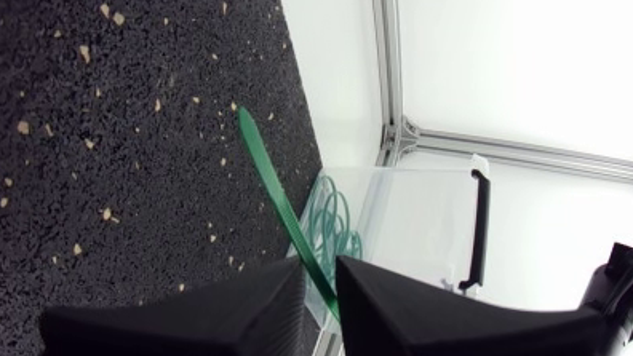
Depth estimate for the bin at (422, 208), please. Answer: 33.6 centimeters
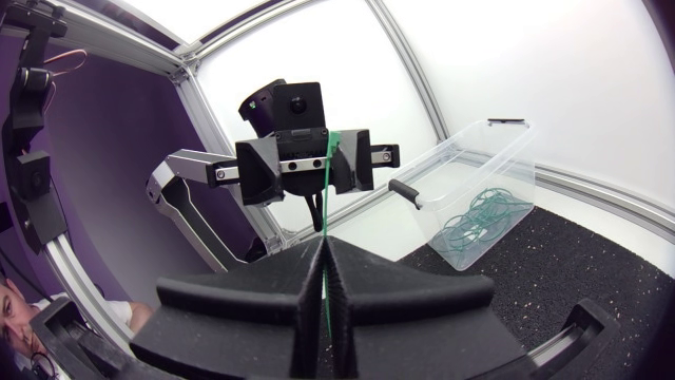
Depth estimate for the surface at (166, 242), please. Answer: 154.0 centimeters
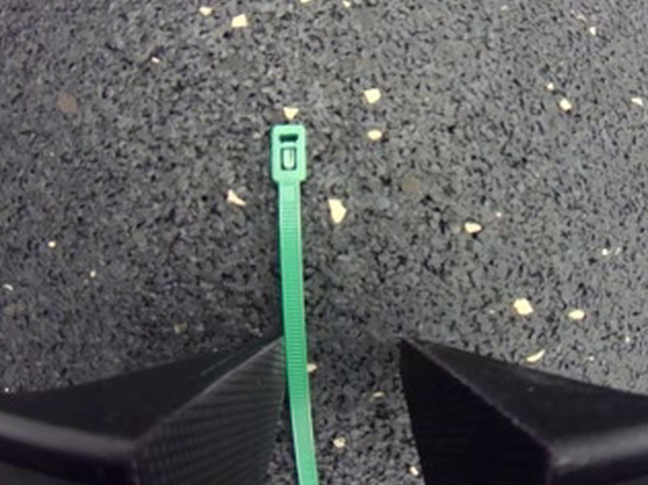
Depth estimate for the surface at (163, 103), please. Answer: 11.5 centimeters
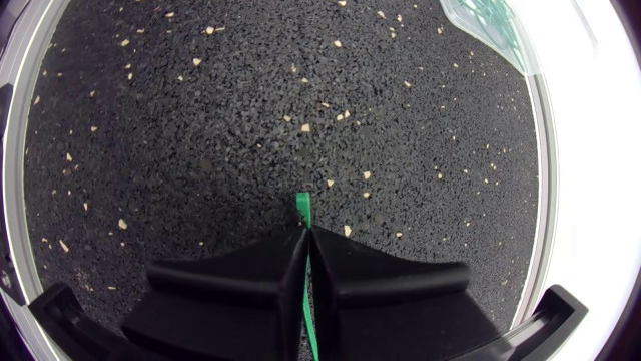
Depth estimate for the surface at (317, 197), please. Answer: 11.7 centimeters
